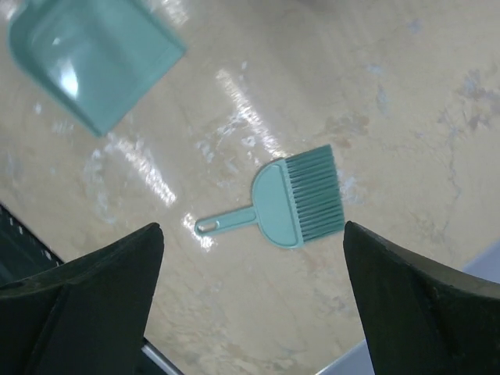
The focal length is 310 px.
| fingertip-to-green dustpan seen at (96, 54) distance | 0.31 m |
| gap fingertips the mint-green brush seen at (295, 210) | 0.26 m |
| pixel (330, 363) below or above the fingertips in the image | below |
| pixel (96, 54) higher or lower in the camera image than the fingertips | higher |
